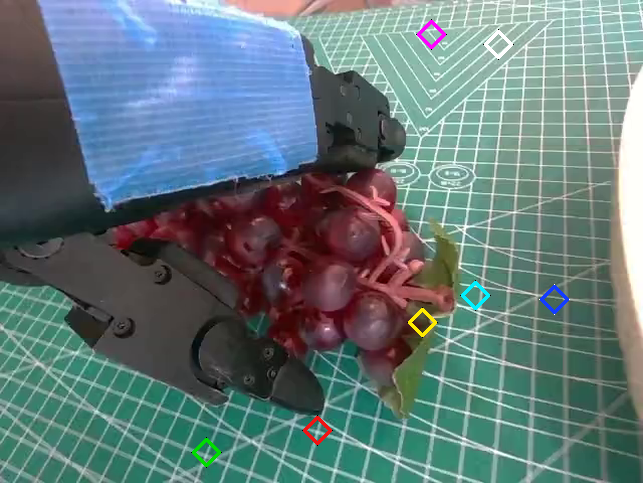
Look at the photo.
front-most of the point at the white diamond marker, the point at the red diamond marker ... The point at the red diamond marker.
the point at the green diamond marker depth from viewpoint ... 13.7 cm.
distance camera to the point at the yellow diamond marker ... 12.0 cm.
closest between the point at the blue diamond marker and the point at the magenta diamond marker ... The point at the blue diamond marker.
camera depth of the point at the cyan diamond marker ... 14.7 cm.
